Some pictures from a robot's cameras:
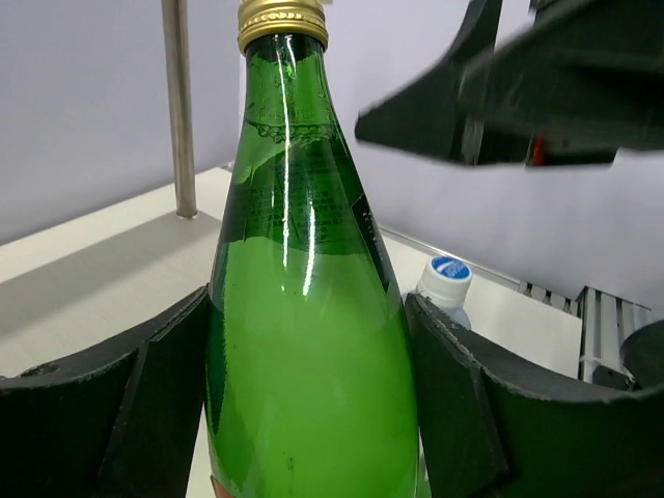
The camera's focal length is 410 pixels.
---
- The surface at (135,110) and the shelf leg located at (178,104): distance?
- 238 mm.
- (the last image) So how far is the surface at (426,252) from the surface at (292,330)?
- 604 mm.
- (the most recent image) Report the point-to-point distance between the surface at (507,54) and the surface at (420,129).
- 99 mm.
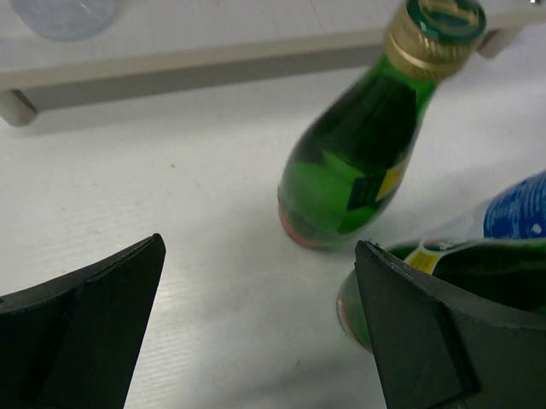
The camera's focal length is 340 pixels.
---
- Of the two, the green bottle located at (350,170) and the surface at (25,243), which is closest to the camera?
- The green bottle located at (350,170).
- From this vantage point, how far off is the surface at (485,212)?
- 181 mm.
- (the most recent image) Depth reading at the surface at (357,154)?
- 146 mm.
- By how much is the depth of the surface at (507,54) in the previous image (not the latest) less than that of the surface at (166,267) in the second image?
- 120 mm.
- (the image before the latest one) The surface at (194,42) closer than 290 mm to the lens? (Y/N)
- N.
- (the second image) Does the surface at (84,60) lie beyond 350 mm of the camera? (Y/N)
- N.
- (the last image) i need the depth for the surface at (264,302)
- 244 mm.
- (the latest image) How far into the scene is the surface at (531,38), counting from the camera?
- 372 mm.
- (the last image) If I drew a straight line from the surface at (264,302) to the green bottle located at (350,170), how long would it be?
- 132 mm.
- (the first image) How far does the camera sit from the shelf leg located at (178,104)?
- 447 mm.
